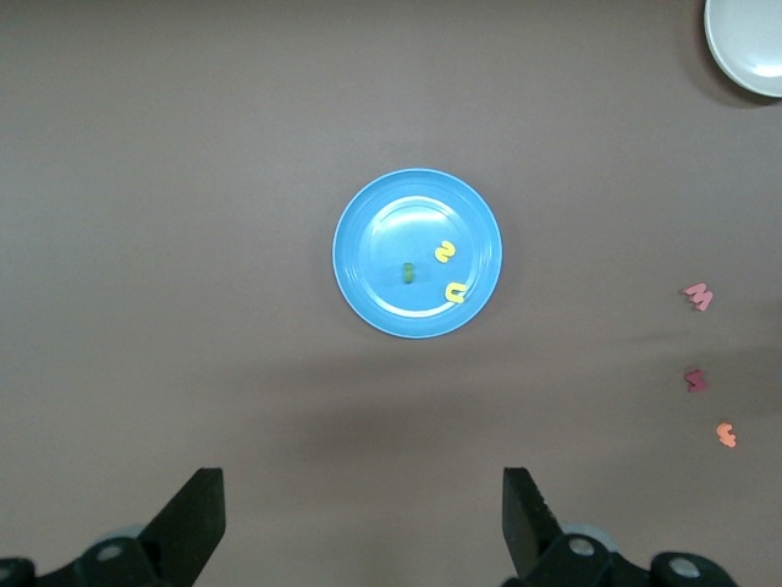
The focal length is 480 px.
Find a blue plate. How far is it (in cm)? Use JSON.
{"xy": [417, 239], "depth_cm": 57.2}
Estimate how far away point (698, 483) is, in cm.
62.5
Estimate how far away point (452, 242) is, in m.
0.573
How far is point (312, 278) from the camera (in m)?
0.578
